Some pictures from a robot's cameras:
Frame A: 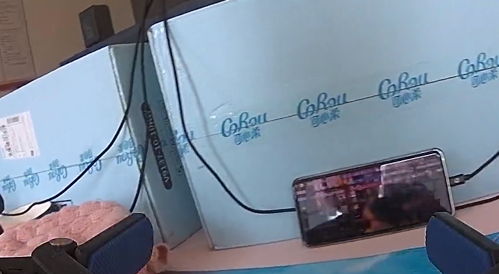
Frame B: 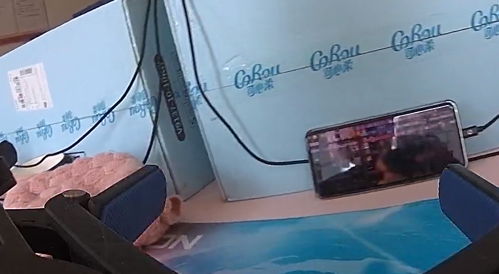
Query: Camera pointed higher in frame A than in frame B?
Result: yes
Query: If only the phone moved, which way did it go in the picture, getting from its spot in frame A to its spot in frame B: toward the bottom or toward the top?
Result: toward the top
